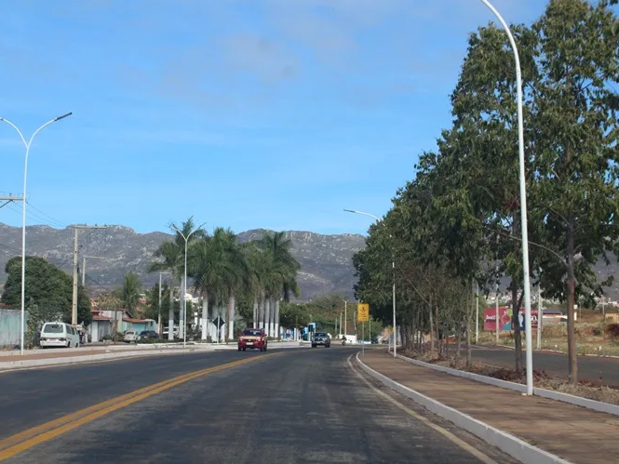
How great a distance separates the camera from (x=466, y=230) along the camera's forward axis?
22.9 m

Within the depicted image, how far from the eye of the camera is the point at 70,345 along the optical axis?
2275 inches

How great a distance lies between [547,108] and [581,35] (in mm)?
2187

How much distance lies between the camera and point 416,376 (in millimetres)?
28103

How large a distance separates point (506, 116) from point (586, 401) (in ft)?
30.5

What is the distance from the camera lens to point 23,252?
43.0 meters

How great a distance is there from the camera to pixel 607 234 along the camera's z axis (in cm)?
2040

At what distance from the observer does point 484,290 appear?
96.6 feet

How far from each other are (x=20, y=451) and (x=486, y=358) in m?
42.9

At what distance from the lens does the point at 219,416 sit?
47.3 feet

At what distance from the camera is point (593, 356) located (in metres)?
53.0

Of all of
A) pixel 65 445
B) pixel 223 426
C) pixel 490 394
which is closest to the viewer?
pixel 65 445

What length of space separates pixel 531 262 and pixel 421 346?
2807cm

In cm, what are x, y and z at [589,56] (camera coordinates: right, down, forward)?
(716, -449, 2056)

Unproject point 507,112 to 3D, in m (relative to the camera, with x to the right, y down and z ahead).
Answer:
(5.52, -3.34, 22.40)

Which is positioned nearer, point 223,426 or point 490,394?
point 223,426

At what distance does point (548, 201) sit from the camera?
20.7 m

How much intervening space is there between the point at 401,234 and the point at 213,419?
23273 millimetres

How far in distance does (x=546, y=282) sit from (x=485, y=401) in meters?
7.30

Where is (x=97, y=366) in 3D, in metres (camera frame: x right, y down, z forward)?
(-8.53, 5.43, 32.33)

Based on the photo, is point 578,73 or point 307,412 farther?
point 578,73

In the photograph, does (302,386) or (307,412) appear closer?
(307,412)

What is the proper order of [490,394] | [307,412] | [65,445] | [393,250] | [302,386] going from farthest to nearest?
1. [393,250]
2. [302,386]
3. [490,394]
4. [307,412]
5. [65,445]
